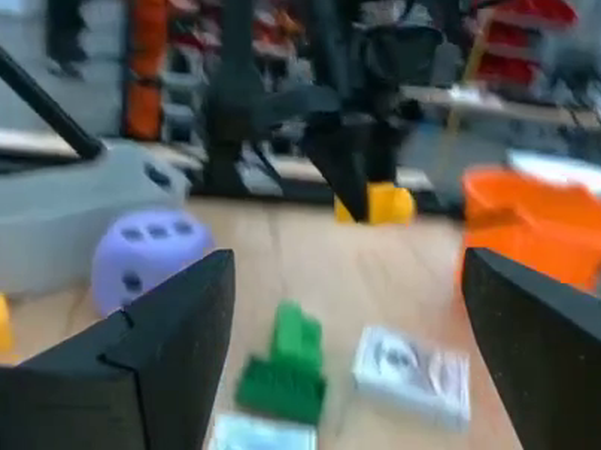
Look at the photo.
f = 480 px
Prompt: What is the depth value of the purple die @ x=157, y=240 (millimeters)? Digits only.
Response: 385

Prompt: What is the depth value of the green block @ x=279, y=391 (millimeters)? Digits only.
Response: 342

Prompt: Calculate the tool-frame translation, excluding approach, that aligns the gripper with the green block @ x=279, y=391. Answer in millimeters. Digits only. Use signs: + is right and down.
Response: [-26, 202]

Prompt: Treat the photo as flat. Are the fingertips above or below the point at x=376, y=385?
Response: above

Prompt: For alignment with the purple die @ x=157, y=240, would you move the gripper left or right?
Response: left

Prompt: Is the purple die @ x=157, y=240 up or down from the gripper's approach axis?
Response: down

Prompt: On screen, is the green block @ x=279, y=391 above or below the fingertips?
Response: below

